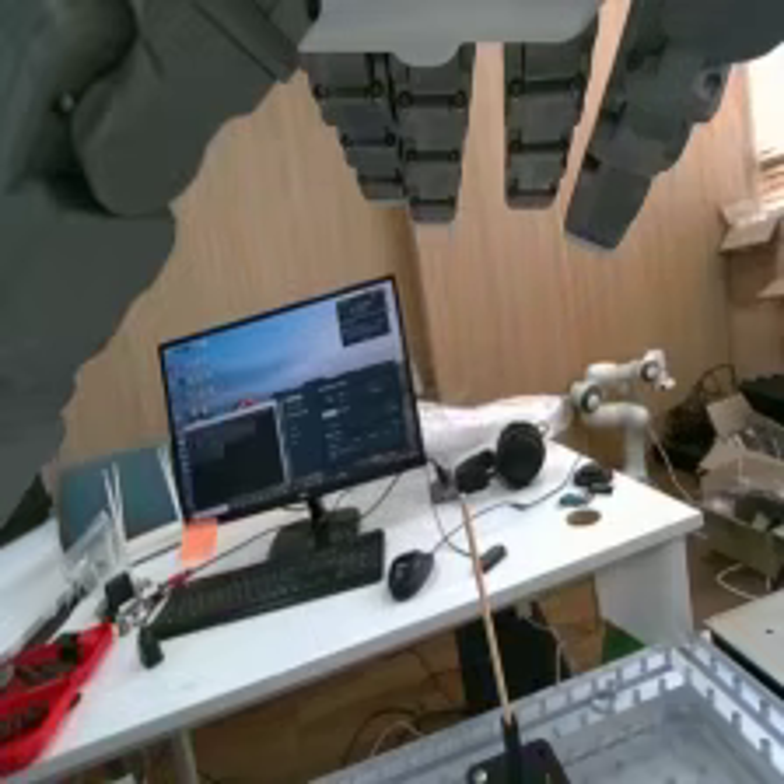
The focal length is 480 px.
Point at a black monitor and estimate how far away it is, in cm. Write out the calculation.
Location: (306, 400)
Opposite edges: (171, 432), (412, 389)
Apparent size = √((412 − 171)² + (432 − 389)²) = 245 px
Real size ≈ 53.6 cm
Distance from the camera = focal length × real size ÷ apparent size = 480 × 53.6 ÷ 245 = 105.0 cm
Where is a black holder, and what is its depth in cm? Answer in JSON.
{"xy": [533, 757], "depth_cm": 37.0}
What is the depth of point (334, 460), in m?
1.04
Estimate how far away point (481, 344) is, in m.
2.63
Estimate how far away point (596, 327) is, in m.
2.78
